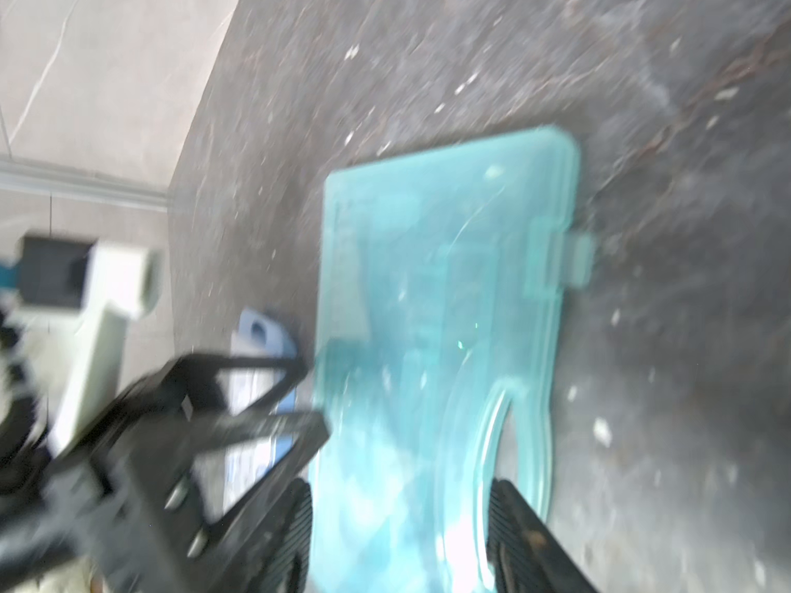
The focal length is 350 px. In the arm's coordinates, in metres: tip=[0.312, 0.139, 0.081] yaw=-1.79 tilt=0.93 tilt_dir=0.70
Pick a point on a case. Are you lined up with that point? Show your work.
Case: at (437, 279)
Spot straight below the gripper: (531, 434)
Gap right in the picture ≈ -0.050 m
Gap up in the picture ≈ 0.062 m
Picture right, in the arm's axes = (cos(yaw), sin(yaw)) = (cos(-1.79), sin(-1.79)) = (-0.217, -0.976)
Picture up, in the arm's axes = (-sin(yaw), cos(yaw)) = (0.976, -0.217)
Move = gap right × picture right + gap up × picture up = -0.050 × (-0.217, -0.976) + 0.062 × (0.976, -0.217) = (0.071, 0.035) m
New position = tip + move = (0.312, 0.139) + (0.071, 0.035) = (0.383, 0.174) m
Length of the move = √(0.071² + 0.035²) = 0.079 m
Lined up (within 0.02 m)? 0.079 ≥ 0.02, so no
